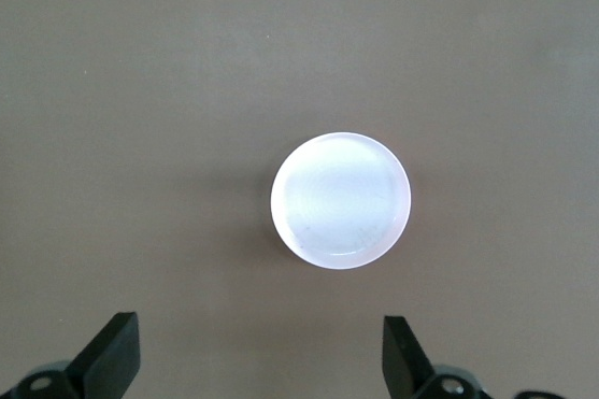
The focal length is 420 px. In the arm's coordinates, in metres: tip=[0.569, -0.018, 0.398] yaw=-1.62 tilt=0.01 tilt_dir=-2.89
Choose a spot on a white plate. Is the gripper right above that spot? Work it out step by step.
White plate: pixel (340, 200)
Going straight down, the gripper lands at: (279, 181)
Offset right in the picture: about 0.082 m
Offset up in the picture: about -0.029 m
Picture right, in the arm's axes = (cos(yaw), sin(yaw)) = (cos(-1.62), sin(-1.62)) = (-0.049, -0.999)
Picture up, in the arm's axes = (-sin(yaw), cos(yaw)) = (0.999, -0.049)
Move = offset right * picture right + offset up * picture up = 0.082 * (-0.049, -0.999) + (-0.029) * (0.999, -0.049) = (-0.033, -0.080) m
Goal = tip + move = (0.569, -0.018) + (-0.033, -0.080) = (0.536, -0.098) m
Length of the move = sqrt((-0.033)^2 + (-0.080)^2) = 0.087 m
Lined up (within 0.02 m)? 0.087 >= 0.02, so no
